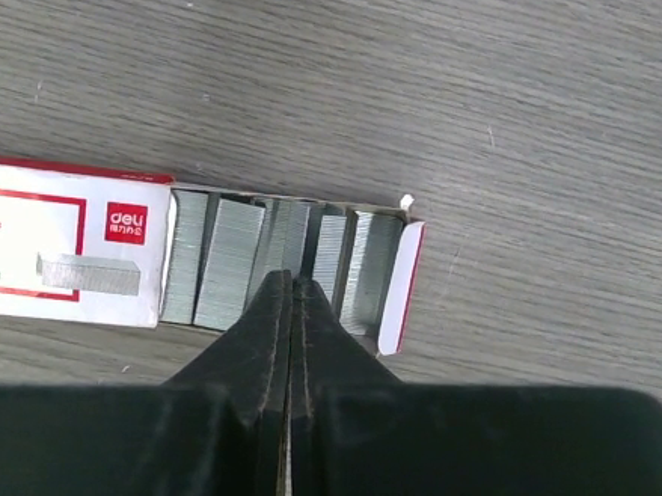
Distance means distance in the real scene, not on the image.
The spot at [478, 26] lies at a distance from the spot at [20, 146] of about 13 centimetres.
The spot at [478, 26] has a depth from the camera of 16 centimetres.
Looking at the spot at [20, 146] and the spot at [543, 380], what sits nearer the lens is the spot at [20, 146].
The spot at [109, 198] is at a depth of 14 centimetres.
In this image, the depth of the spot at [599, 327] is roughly 18 centimetres.
